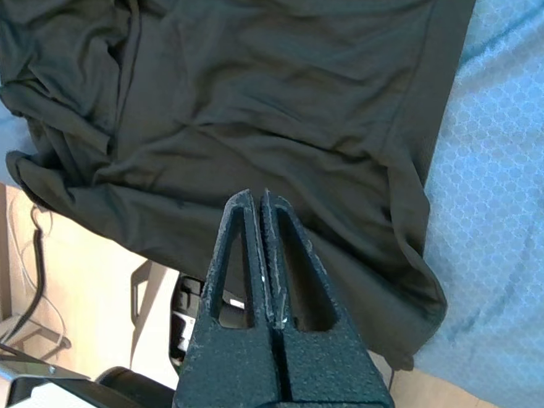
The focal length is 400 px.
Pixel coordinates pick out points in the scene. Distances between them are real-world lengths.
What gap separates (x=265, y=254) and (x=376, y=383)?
0.125 ft

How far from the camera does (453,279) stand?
30.5cm

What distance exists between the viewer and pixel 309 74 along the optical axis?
0.299m

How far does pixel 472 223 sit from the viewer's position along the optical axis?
0.287 m

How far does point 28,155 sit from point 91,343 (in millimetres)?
1113

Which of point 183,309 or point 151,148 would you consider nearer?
point 151,148

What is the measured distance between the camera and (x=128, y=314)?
121.0 centimetres

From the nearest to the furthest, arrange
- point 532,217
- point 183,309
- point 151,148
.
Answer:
point 532,217 < point 151,148 < point 183,309

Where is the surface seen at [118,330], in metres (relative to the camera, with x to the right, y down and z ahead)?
(-0.500, 0.413, 1.246)

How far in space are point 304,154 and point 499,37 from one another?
14.2 centimetres

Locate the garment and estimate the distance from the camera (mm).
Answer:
(249, 101), 319 mm

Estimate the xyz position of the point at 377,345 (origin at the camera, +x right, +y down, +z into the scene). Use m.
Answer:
(0.089, 0.122, 0.354)

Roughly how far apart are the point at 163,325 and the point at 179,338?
61 mm

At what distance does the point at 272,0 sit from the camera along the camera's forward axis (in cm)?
29.6

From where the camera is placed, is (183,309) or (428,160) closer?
(428,160)

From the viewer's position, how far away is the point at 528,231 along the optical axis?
271 millimetres

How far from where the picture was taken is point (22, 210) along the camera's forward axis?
52.25 inches

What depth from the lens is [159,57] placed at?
0.340 metres
